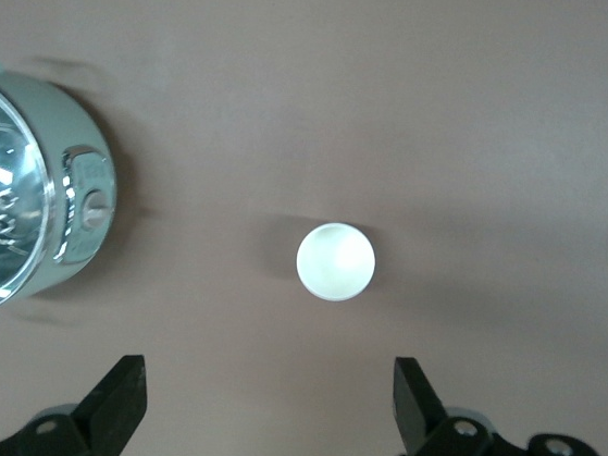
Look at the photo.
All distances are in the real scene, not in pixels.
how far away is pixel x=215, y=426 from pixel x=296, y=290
around 21.1 centimeters
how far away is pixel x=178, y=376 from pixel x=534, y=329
around 44.0 centimeters
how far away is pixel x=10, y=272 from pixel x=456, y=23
around 55.3 centimeters
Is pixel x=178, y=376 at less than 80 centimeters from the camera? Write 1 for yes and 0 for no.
1
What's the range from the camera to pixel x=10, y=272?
around 44.6 centimeters
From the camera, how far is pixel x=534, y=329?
around 50.7 centimeters
